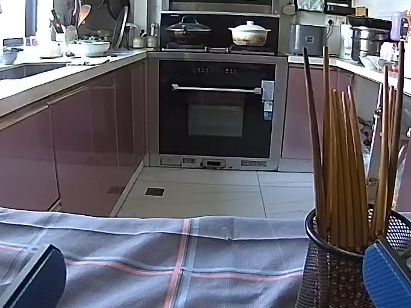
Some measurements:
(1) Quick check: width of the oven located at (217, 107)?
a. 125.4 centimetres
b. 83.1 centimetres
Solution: b
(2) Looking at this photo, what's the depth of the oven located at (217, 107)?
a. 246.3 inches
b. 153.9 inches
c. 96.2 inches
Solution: c
